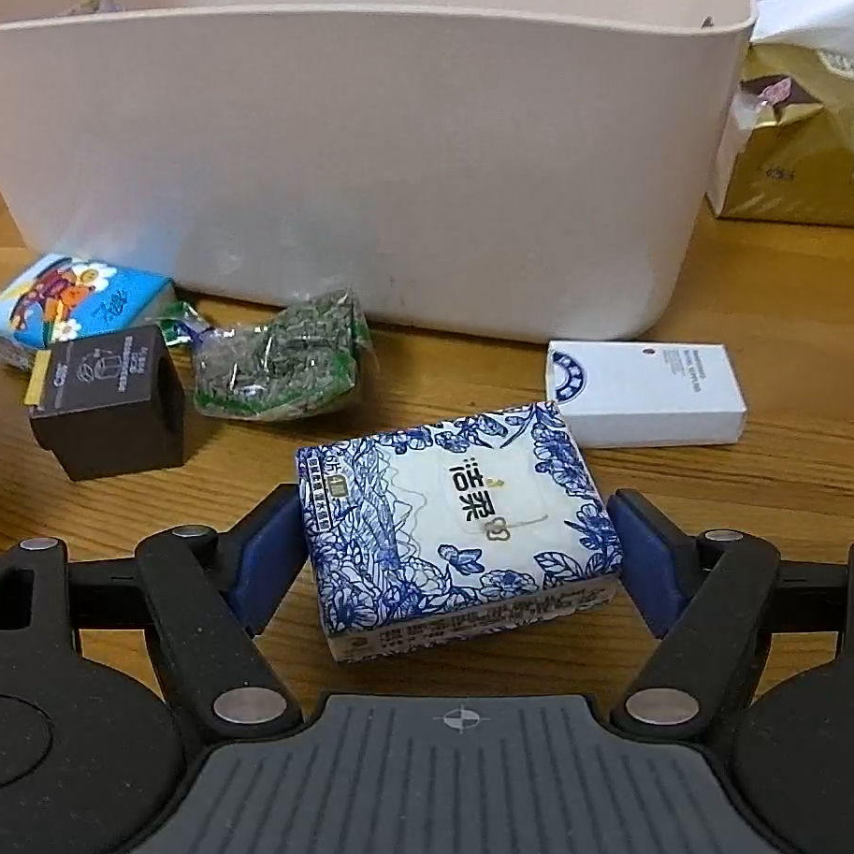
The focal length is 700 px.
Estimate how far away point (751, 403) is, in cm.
22.2
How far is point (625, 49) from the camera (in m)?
0.147
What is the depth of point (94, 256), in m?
0.243
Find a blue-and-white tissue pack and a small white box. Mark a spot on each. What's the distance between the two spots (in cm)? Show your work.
Blue-and-white tissue pack: at (458, 530), depth ≈ 12.7 cm
Small white box: at (645, 395), depth ≈ 20.5 cm
Difference across the image ≈ 5.9 cm
Depth difference = 20.5 - 12.7 = 7.8 cm
Total distance = √(difference across the image² + depth difference²) = √(5.9² + 7.8²) = 9.8 cm
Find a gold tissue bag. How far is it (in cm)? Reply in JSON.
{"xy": [851, 142], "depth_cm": 26.2}
